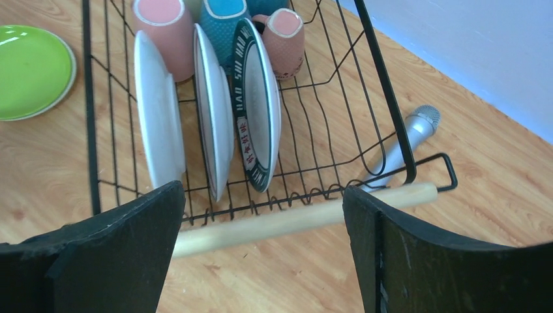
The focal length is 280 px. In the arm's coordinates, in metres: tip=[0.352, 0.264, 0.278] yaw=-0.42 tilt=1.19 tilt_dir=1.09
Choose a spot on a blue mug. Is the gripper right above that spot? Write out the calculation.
Blue mug: pixel (222, 13)
Where the gripper would land: (244, 223)
Offset right in the image ≈ -0.040 m
Offset up in the image ≈ 0.237 m
Image right, in the arm's axes = (cos(yaw), sin(yaw)) = (cos(-0.42), sin(-0.42)) = (0.913, -0.408)
Image up, in the arm's axes = (-sin(yaw), cos(yaw)) = (0.408, 0.913)
Move = offset right × image right + offset up × image up = -0.040 × (0.913, -0.408) + 0.237 × (0.408, 0.913) = (0.060, 0.233) m
New position = tip + move = (0.352, 0.264) + (0.060, 0.233) = (0.412, 0.497) m
Distance to move = √(0.060² + 0.233²) = 0.241 m
Lined up (within 0.02 m)? 0.241 ≥ 0.02, so no
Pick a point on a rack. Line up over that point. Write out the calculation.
Rack: pixel (340, 123)
Where the gripper would land: (244, 223)
Offset right in the image ≈ 0.153 m
Offset up in the image ≈ 0.161 m
Image right, in the arm's axes = (cos(yaw), sin(yaw)) = (cos(-0.42), sin(-0.42)) = (0.913, -0.408)
Image up, in the arm's axes = (-sin(yaw), cos(yaw)) = (0.408, 0.913)
Move = offset right × image right + offset up × image up = 0.153 × (0.913, -0.408) + 0.161 × (0.408, 0.913) = (0.205, 0.085) m
New position = tip + move = (0.352, 0.264) + (0.205, 0.085) = (0.557, 0.349) m
Distance to move = √(0.205² + 0.085²) = 0.222 m
Lined up before the move (within 0.02 m)? 0.222 ≥ 0.02, so no
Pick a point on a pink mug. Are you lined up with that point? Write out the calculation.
Pink mug: pixel (283, 36)
Where the gripper would land: (244, 223)
Offset right in the image ≈ 0.038 m
Offset up in the image ≈ 0.226 m
Image right, in the arm's axes = (cos(yaw), sin(yaw)) = (cos(-0.42), sin(-0.42)) = (0.913, -0.408)
Image up, in the arm's axes = (-sin(yaw), cos(yaw)) = (0.408, 0.913)
Move = offset right × image right + offset up × image up = 0.038 × (0.913, -0.408) + 0.226 × (0.408, 0.913) = (0.127, 0.191) m
New position = tip + move = (0.352, 0.264) + (0.127, 0.191) = (0.479, 0.455) m
Distance to move = √(0.127² + 0.191²) = 0.229 m
Lined up (within 0.02 m)? 0.229 ≥ 0.02, so no
